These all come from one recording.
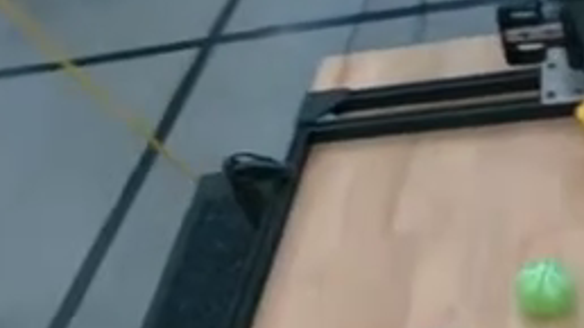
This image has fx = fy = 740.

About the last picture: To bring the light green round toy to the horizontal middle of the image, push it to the left.
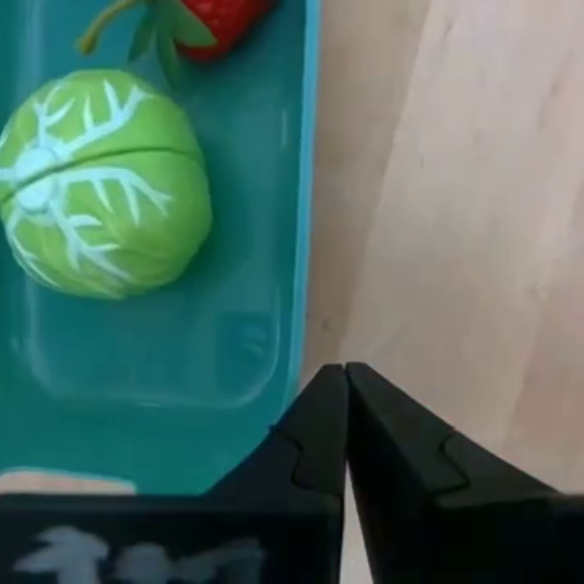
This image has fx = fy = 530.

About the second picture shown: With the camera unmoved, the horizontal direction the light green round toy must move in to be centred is right.
